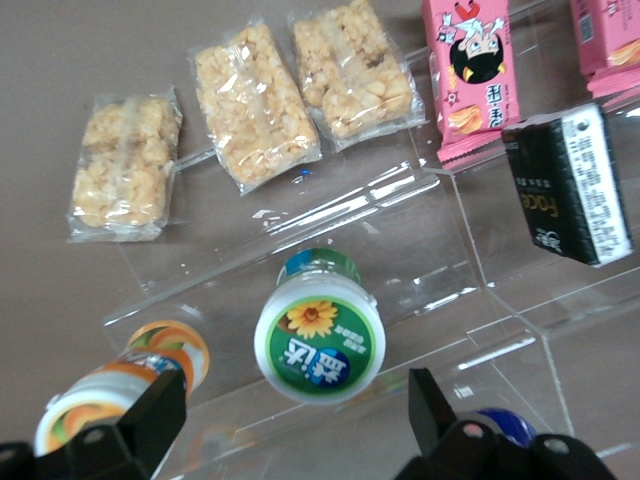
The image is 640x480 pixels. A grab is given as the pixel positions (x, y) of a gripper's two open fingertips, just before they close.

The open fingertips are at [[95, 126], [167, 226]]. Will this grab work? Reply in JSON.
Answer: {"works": false, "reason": "too_narrow"}

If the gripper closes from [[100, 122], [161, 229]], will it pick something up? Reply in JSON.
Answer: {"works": false, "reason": "finger_hits_object"}

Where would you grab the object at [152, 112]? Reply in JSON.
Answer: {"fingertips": [[74, 157], [188, 196]]}

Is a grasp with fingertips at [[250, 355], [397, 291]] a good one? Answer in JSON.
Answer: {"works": true}

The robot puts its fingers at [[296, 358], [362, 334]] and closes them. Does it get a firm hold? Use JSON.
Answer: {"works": false, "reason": "too_narrow"}

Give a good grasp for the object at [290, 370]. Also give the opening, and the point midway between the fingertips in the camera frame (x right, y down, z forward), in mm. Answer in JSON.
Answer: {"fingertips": [[241, 319], [398, 320]], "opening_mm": 76, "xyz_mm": [-2, 39, 187]}

